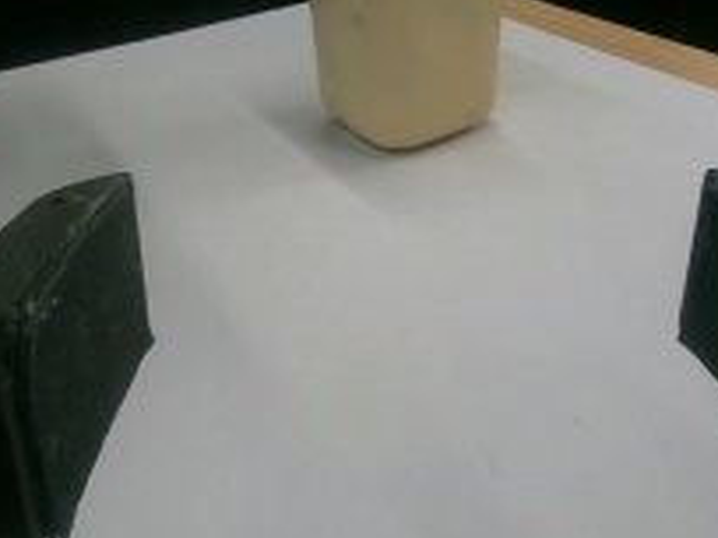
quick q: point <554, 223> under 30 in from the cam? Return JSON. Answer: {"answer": true}
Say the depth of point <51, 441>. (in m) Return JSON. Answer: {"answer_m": 0.07}
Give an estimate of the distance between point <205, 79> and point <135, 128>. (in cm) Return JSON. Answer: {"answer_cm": 8}
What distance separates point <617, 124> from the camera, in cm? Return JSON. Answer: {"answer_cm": 43}
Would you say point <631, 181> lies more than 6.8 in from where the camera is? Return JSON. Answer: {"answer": true}
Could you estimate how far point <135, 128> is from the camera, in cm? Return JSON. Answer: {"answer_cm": 47}
